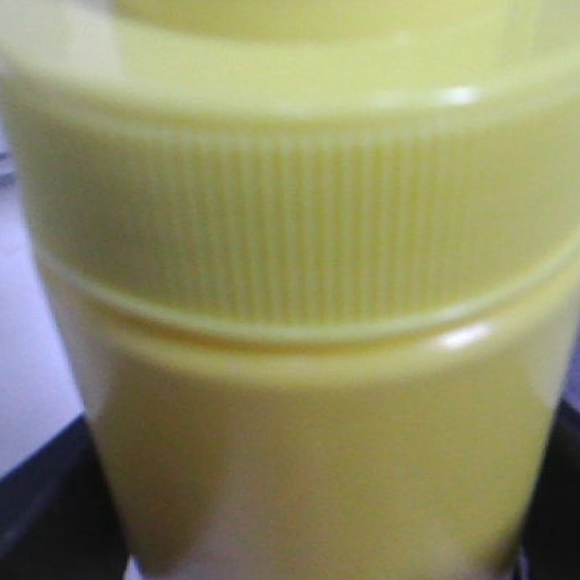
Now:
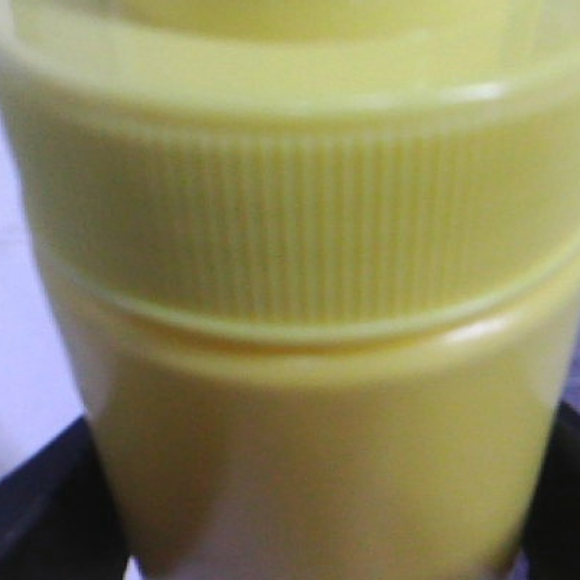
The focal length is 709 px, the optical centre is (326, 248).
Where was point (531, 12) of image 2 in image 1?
moved
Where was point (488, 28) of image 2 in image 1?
moved
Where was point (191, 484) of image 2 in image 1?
on the gripper
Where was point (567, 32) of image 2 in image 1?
moved
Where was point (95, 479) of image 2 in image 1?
on the gripper
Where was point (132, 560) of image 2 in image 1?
on the gripper
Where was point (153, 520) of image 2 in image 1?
on the gripper
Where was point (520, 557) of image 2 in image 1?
on the gripper
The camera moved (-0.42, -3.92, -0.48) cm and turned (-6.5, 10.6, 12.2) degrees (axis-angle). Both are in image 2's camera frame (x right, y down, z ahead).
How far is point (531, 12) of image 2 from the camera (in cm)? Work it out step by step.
In image 1: it moved, so can't triangulate
Depth by eye ≈ 6.9 cm
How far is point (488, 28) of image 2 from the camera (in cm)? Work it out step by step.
In image 1: it moved, so can't triangulate
Depth by eye ≈ 6.2 cm
